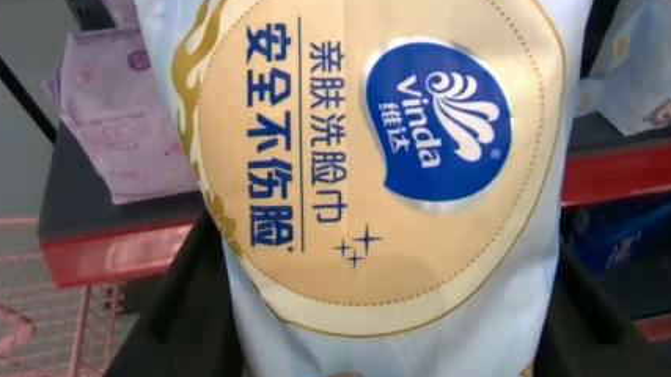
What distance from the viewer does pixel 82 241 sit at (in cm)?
37.0

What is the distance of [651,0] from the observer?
36.1cm

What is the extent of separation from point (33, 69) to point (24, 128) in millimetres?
282

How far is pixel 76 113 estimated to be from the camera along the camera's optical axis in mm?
309

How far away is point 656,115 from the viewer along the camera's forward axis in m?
0.39

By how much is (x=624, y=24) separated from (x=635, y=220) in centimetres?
38.9

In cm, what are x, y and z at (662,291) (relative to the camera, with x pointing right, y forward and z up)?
(48.3, 77.4, -15.3)

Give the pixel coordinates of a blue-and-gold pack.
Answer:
[374,104]

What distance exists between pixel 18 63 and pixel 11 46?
133 millimetres

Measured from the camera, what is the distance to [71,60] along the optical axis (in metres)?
0.33

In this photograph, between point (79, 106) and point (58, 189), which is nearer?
point (79, 106)

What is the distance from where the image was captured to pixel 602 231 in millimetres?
685

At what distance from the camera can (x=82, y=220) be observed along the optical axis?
15.04 inches

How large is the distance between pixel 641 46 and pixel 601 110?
5.9 cm

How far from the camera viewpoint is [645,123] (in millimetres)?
390

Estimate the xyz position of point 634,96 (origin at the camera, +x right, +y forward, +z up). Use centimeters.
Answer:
(21.8, 38.7, 6.7)
